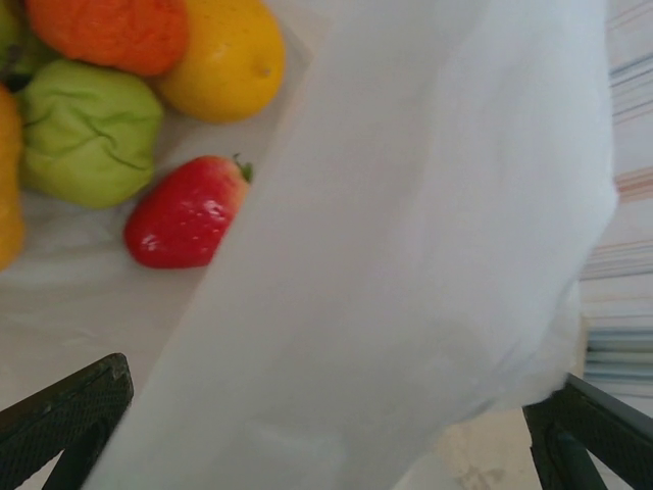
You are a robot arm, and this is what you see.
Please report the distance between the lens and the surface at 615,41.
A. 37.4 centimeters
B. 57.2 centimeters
A
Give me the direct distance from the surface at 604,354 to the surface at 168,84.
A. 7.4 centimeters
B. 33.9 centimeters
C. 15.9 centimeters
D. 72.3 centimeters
D
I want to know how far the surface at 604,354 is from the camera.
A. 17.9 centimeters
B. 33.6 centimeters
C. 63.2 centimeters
C
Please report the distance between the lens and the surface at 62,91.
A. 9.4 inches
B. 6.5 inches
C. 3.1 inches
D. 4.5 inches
B
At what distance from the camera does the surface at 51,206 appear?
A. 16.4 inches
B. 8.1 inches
B
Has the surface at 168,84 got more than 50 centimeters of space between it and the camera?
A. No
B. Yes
A
